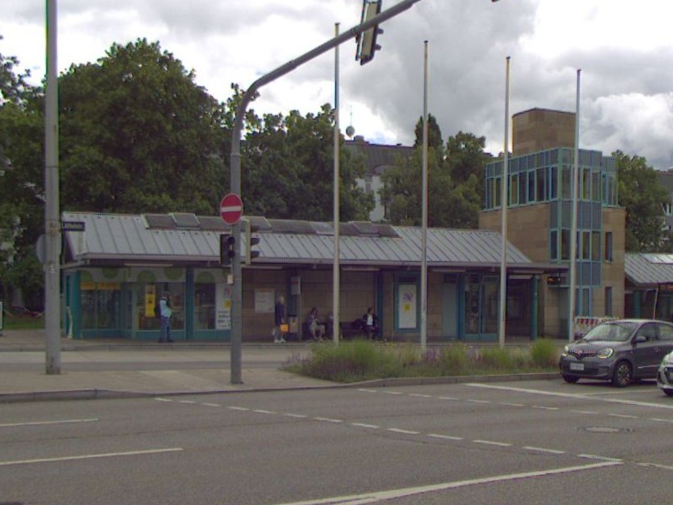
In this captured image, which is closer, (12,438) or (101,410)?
(12,438)

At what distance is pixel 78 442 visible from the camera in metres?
8.63

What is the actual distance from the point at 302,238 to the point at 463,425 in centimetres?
2398

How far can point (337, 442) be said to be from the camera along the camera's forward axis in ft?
29.6

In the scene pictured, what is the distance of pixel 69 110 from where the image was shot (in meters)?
52.7

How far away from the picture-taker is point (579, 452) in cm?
859

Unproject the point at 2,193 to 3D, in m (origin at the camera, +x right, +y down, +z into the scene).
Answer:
(-19.34, -3.26, 49.21)

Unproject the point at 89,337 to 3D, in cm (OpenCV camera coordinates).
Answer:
(-763, 254, 2593)

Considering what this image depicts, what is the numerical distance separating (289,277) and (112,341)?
824cm

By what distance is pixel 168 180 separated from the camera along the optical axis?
52.1 metres

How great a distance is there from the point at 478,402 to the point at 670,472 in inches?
231

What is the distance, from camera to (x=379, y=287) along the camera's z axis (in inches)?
1352

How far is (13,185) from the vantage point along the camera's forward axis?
49.5m

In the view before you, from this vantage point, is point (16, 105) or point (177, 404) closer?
point (177, 404)

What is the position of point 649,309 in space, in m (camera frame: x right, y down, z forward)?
(14.83, 2.60, 39.69)

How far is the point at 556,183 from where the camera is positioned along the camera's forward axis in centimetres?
3995

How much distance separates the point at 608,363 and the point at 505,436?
34.8ft

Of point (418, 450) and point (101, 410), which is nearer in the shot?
point (418, 450)

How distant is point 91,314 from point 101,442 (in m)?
23.2

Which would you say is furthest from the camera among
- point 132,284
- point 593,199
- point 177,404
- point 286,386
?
point 593,199

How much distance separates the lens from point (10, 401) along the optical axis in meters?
12.7

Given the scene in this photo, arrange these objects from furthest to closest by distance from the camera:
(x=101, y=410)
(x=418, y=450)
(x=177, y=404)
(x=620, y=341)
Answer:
(x=620, y=341) > (x=177, y=404) > (x=101, y=410) > (x=418, y=450)

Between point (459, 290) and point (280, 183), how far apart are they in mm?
18506
